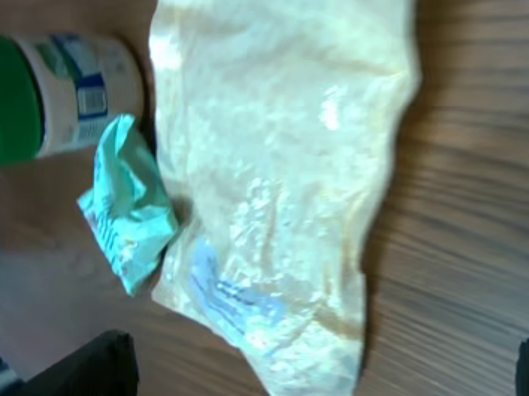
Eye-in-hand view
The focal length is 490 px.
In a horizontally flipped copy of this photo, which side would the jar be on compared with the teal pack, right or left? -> right
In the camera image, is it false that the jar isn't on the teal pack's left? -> yes
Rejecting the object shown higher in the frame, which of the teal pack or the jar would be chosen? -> the teal pack
